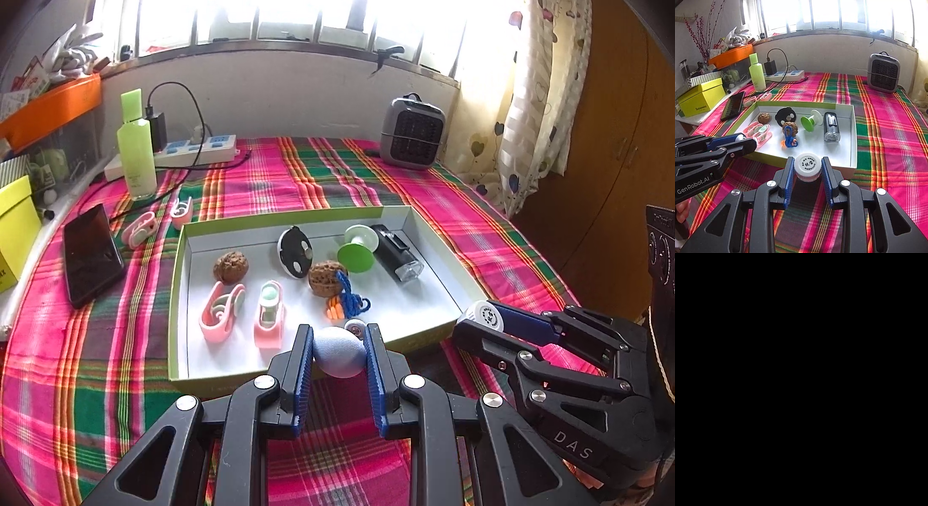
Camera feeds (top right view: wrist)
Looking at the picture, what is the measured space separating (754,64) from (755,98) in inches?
5.33

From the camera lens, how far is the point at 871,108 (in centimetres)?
26.9

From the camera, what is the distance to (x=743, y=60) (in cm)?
54.4

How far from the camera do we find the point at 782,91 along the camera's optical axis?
0.391 metres

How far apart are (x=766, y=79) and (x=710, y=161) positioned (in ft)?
1.628

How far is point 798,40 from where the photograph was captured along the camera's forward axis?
51.0 centimetres

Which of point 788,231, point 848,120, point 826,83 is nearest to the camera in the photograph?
point 788,231

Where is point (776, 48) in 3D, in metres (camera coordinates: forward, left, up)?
(0.565, 0.145, 0.444)

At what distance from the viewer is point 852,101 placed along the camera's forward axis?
30.0cm

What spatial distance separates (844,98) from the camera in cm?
31.6

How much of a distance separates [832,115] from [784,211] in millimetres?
191

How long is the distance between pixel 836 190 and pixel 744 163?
18.4 centimetres

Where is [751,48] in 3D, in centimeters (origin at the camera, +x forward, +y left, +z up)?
(54.2, 29.0, 45.3)

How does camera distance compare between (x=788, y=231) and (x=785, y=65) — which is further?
(x=785, y=65)

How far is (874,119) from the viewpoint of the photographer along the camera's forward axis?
238 millimetres

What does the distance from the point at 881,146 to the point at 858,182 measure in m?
0.085

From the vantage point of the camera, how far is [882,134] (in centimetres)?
20.6

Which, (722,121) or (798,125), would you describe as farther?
(722,121)

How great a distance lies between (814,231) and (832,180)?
0.095 meters

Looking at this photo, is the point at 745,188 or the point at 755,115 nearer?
the point at 745,188

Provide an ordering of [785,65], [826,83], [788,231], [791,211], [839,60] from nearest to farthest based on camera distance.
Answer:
[788,231] < [791,211] < [826,83] < [839,60] < [785,65]

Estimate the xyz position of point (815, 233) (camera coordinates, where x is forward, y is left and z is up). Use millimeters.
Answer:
(104, -15, -132)

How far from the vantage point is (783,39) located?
525 millimetres
